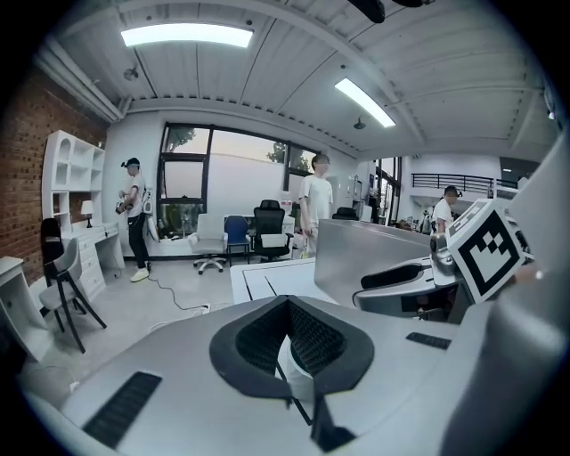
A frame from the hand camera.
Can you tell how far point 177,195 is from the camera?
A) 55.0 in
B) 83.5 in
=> B) 83.5 in
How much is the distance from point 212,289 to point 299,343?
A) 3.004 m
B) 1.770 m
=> B) 1.770 m
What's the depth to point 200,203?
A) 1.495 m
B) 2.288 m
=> B) 2.288 m
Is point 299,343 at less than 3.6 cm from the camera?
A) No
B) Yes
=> A) No
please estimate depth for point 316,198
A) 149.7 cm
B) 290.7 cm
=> A) 149.7 cm
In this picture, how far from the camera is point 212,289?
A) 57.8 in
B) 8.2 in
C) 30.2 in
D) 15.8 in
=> A) 57.8 in
